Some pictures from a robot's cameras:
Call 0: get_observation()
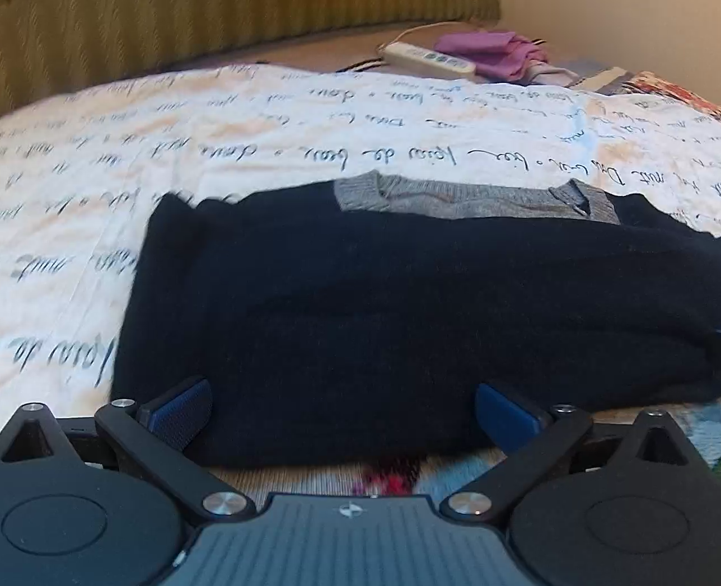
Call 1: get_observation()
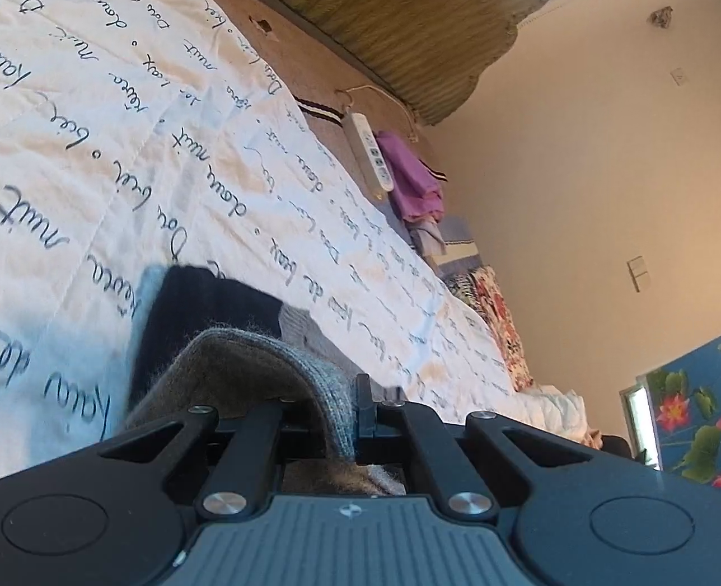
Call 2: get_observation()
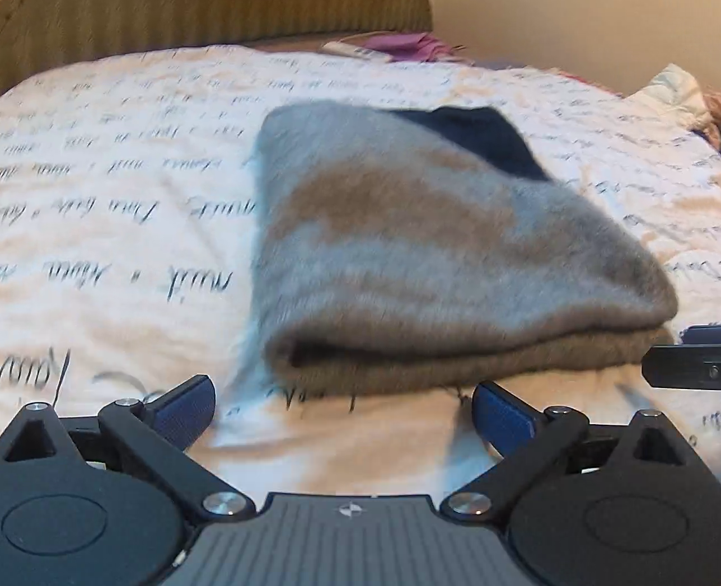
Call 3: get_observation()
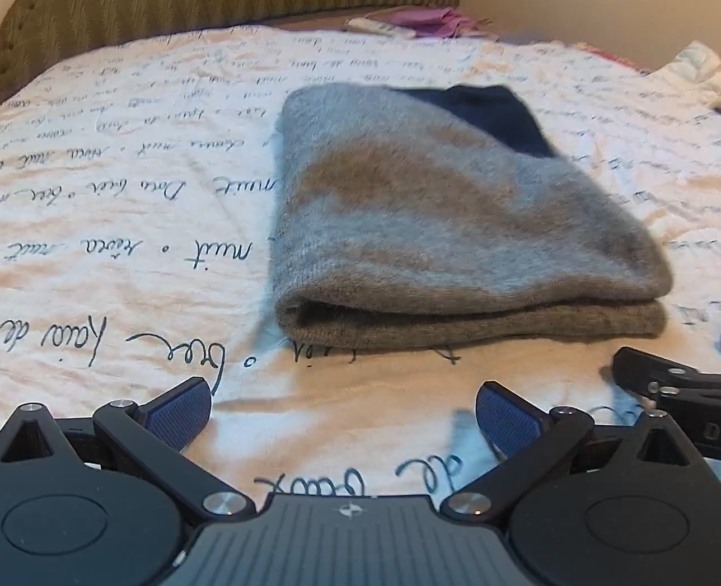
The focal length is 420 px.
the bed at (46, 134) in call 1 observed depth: 17.3 centimetres
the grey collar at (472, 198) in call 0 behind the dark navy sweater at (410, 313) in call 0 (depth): 9.1 centimetres
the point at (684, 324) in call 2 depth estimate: 21.3 centimetres
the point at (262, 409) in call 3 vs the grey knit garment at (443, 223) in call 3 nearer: the point at (262, 409) in call 3
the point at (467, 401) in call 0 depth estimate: 14.4 centimetres
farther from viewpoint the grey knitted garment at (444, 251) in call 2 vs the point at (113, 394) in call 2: the grey knitted garment at (444, 251) in call 2
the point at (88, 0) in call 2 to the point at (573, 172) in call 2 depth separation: 23.8 centimetres
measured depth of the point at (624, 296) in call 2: 18.1 centimetres
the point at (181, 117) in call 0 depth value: 34.8 centimetres
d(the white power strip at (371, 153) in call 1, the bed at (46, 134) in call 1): 66.8 centimetres
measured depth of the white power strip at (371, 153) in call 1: 78.4 centimetres
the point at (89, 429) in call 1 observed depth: 15.4 centimetres
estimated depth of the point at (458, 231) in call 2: 20.9 centimetres
